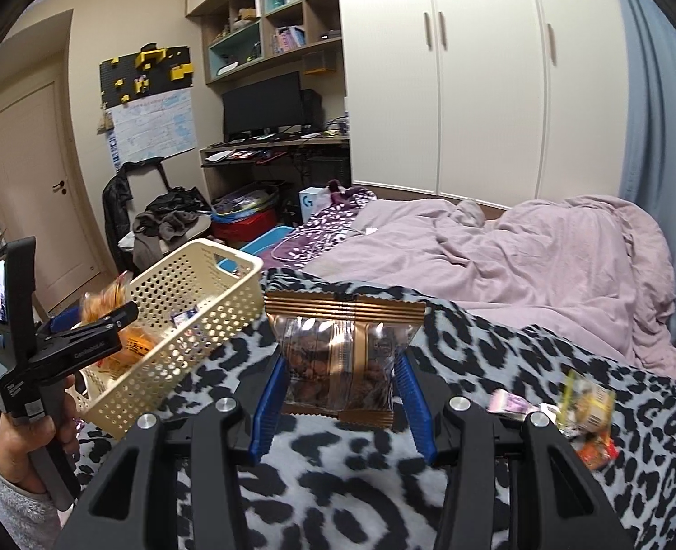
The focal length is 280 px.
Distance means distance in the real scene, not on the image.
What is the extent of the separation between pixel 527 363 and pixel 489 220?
101.3cm

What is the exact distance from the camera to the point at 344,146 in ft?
5.065

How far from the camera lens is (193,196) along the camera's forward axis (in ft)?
5.807

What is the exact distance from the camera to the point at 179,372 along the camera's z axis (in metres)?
0.242

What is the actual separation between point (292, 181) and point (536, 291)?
2022 mm

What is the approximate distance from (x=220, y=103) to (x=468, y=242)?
236.5cm

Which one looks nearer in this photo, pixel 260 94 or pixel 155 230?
pixel 155 230

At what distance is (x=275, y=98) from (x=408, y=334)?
1.916 meters

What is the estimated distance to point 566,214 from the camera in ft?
1.978

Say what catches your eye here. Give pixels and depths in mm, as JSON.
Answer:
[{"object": "brown-trimmed cookie packet", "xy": [344, 352], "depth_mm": 102}, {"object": "leopard-print blanket", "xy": [326, 515], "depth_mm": 138}]

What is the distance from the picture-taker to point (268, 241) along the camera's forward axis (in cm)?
152.7

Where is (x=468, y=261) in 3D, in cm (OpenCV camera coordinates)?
(31.1, -3.3, 61.4)

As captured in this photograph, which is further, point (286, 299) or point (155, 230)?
point (155, 230)

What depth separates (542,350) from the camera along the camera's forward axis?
0.753 feet

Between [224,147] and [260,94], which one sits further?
[224,147]

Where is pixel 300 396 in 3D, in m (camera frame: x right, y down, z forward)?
(-0.016, 0.052, 0.111)

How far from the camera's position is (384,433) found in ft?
0.628

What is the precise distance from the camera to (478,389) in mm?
213
